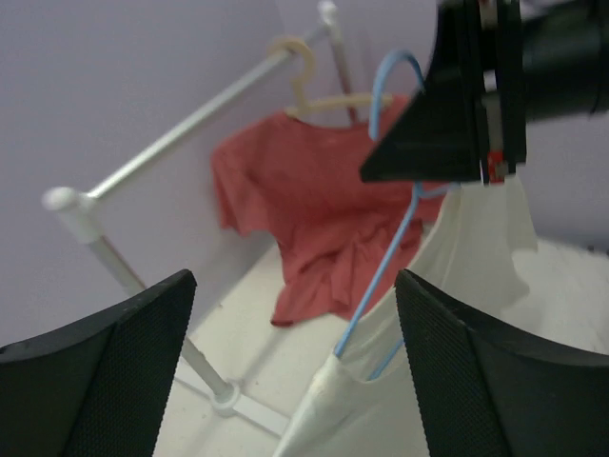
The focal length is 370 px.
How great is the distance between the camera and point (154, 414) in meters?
0.117

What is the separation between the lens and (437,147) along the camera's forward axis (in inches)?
8.89

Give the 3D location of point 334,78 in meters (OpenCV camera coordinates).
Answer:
(0.051, -0.325, 0.787)

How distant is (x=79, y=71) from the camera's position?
0.555m

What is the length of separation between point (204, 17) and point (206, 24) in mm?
11

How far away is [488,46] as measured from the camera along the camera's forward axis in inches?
7.20

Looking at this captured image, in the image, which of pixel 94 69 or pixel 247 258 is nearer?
pixel 94 69

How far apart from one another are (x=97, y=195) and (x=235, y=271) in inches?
20.57

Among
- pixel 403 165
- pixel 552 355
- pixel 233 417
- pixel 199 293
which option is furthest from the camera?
pixel 199 293

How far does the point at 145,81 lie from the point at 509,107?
624 mm

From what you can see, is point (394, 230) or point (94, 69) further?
point (394, 230)

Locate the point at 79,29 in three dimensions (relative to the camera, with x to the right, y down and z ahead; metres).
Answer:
(-0.341, -0.299, 0.541)

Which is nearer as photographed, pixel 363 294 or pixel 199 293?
pixel 363 294

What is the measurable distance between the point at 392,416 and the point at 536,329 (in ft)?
1.457

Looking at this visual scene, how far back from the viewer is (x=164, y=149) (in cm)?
45.5

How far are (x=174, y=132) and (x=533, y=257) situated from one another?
2.272 feet

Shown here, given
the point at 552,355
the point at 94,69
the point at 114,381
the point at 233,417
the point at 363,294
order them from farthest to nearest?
the point at 363,294
the point at 233,417
the point at 94,69
the point at 114,381
the point at 552,355

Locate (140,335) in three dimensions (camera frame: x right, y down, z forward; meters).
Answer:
(-0.050, 0.030, 0.108)

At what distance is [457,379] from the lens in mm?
94

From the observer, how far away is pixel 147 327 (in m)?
0.111

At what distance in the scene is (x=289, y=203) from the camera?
2.685 ft

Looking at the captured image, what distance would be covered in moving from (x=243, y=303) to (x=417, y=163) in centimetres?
67.3

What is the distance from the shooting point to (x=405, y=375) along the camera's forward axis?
30.9 cm
